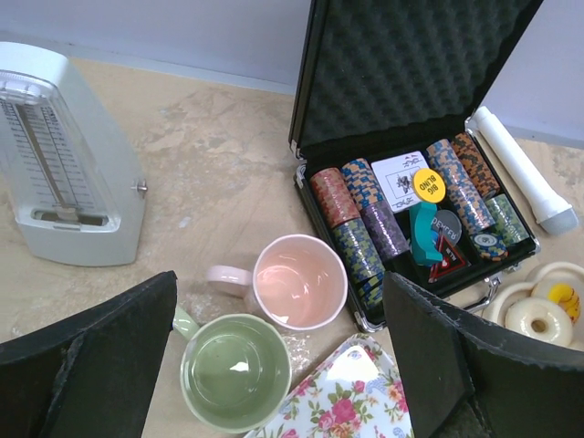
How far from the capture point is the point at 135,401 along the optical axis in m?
0.109

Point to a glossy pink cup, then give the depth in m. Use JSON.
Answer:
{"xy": [297, 282], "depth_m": 0.399}

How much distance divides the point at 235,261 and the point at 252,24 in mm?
298

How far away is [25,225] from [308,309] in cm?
27.2

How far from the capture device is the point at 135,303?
110mm

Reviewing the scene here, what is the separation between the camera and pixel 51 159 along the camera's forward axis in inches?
9.54

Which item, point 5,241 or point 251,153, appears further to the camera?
point 251,153

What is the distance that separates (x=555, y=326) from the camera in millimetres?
421

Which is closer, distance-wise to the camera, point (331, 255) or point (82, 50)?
point (331, 255)

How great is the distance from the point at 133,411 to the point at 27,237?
10.74 inches

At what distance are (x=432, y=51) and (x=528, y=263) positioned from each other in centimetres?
33.5

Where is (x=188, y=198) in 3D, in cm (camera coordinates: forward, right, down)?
(40.7, -12.5, -2.7)

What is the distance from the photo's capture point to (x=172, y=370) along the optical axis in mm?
339

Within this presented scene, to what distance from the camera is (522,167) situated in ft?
1.794

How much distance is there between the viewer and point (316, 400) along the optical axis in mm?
364

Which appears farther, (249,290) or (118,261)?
(118,261)

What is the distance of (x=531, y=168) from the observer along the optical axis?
21.36 inches

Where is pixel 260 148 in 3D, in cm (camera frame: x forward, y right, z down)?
(45.9, -4.8, -9.5)
